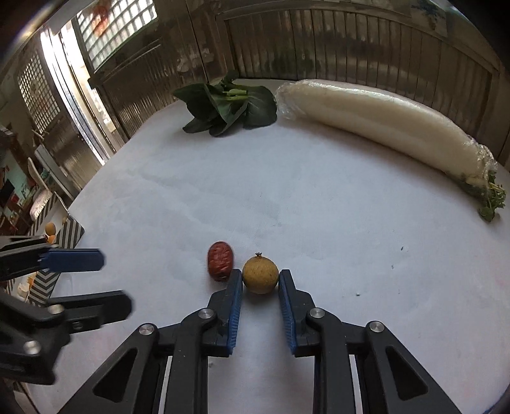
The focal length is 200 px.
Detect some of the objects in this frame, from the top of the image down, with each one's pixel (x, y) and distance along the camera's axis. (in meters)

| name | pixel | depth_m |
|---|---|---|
| green leafy vegetable | [215, 108] | 0.233 |
| dried red date | [220, 258] | 0.129 |

